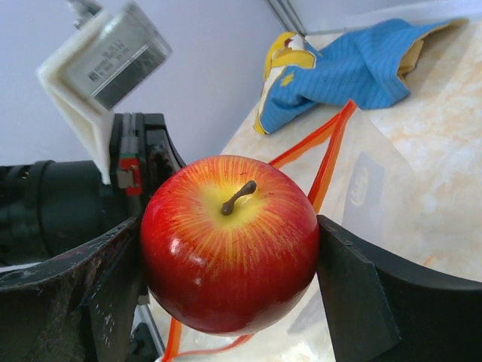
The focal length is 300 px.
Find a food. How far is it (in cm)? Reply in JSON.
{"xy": [230, 234], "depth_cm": 10.0}
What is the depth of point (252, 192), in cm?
11.0
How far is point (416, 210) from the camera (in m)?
0.351
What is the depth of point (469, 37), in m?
0.419
